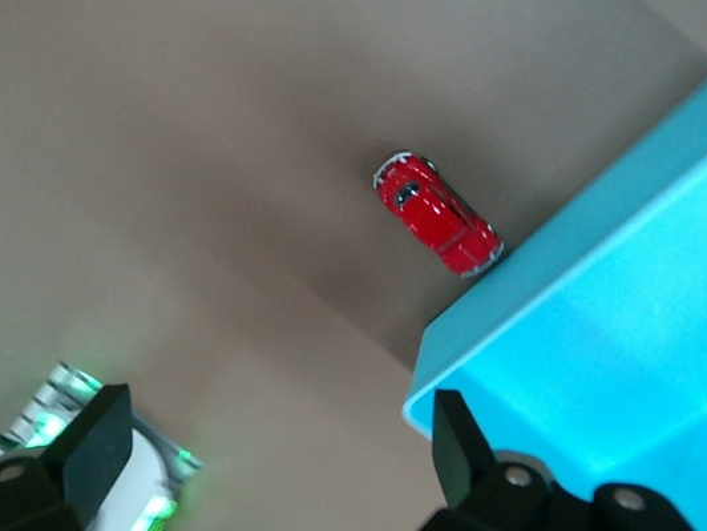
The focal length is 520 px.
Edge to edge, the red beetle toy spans 4 cm.
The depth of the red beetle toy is 39 cm.
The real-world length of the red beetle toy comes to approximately 11 cm.
